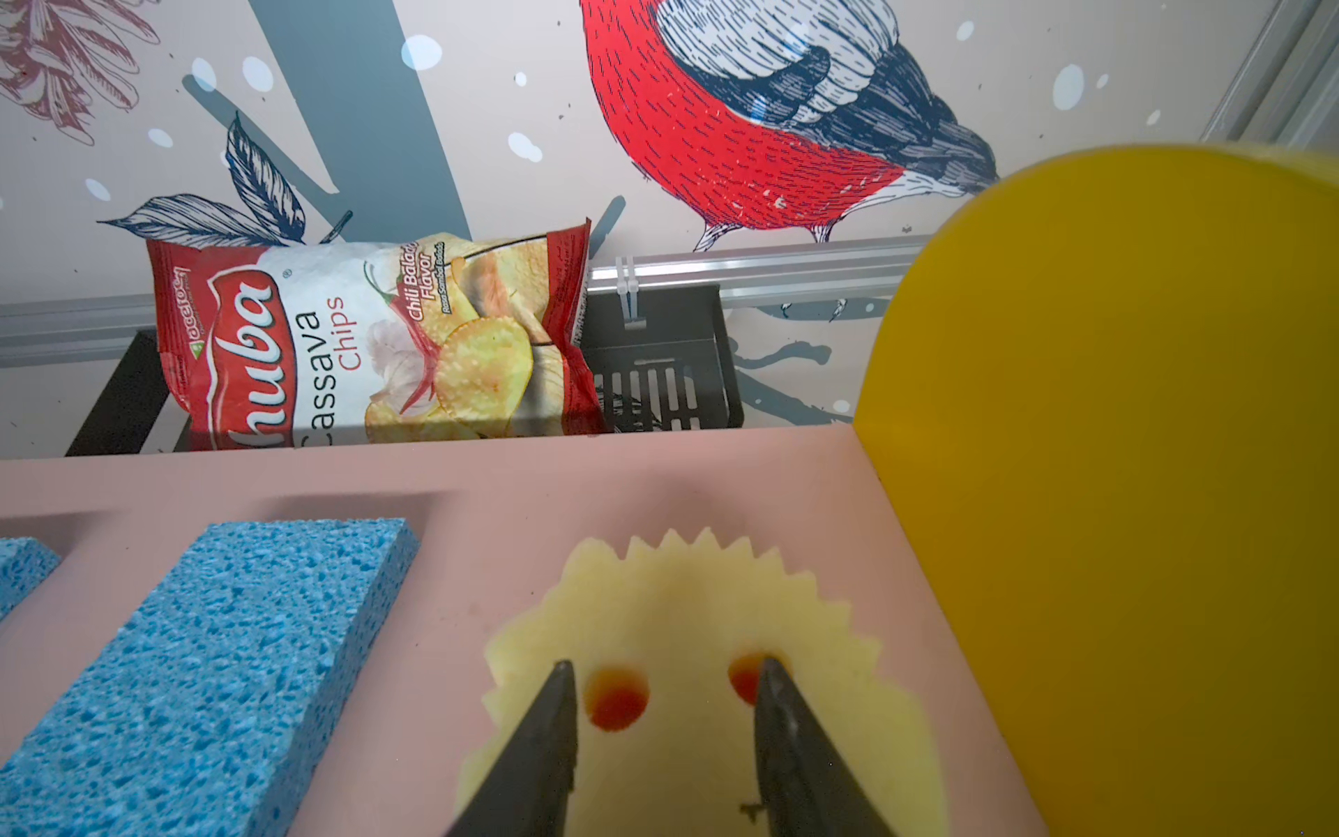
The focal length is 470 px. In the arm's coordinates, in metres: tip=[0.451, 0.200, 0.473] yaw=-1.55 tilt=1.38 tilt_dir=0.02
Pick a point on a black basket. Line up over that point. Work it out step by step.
Black basket: at (668, 362)
Spot straight below the gripper: (667, 783)
Error right in the picture: about 0.005 m
Error up in the picture: about 0.271 m
Picture right, in the arm's axes = (cos(yaw), sin(yaw)) = (cos(-1.55), sin(-1.55)) = (0.021, -1.000)
Picture up, in the arm's axes = (-sin(yaw), cos(yaw)) = (1.000, 0.021)
Move = error right * picture right + error up * picture up = 0.005 * (0.021, -1.000) + 0.271 * (1.000, 0.021) = (0.271, 0.001) m
Goal = tip + move = (0.451, 0.200) + (0.271, 0.001) = (0.722, 0.201) m
Length of the move = sqrt(0.271^2 + 0.001^2) = 0.271 m
Lined up before the move (within 0.02 m)? 0.271 >= 0.02, so no
